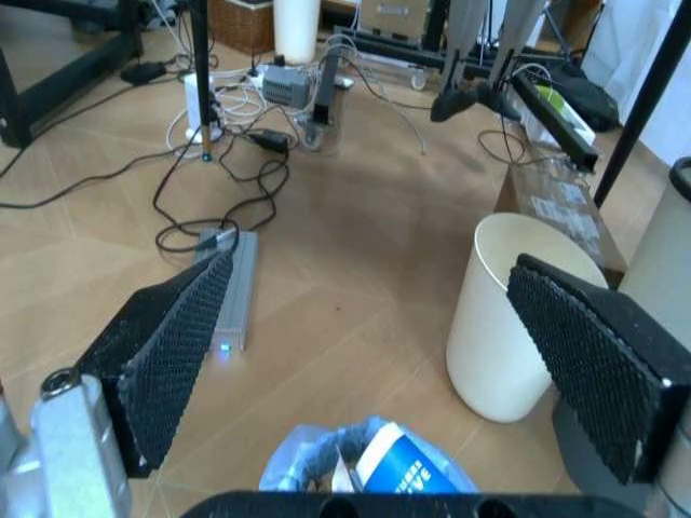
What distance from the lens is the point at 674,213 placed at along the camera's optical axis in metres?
0.465

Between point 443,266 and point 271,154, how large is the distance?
0.652m

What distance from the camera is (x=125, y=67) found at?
4.909ft

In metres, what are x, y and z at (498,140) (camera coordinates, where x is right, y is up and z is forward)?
(0.704, 0.412, 1.571)

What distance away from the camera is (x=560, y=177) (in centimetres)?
94.8

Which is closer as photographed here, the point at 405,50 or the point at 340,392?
the point at 340,392

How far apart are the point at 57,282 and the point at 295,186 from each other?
634 millimetres

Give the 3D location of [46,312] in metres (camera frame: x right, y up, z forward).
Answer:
(-0.613, -0.078, 0.715)

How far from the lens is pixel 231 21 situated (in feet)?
5.765

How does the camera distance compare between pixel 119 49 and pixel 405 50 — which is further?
pixel 405 50

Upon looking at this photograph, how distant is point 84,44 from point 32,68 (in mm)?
287

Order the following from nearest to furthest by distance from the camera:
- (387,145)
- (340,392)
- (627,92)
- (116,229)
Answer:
(340,392)
(116,229)
(387,145)
(627,92)

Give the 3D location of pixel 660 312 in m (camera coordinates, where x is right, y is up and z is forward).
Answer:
(0.442, -0.052, 0.481)

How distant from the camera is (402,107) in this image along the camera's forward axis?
165.6cm

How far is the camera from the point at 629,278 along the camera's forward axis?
0.539 m

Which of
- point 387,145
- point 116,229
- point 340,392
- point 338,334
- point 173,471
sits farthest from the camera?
point 387,145

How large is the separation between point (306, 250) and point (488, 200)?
2.296ft

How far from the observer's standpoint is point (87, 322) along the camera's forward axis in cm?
71.3

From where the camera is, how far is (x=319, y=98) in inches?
46.97

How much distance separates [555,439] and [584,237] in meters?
0.336

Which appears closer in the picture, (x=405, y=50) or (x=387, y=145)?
(x=387, y=145)

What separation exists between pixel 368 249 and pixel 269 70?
0.857m

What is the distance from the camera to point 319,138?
1240mm
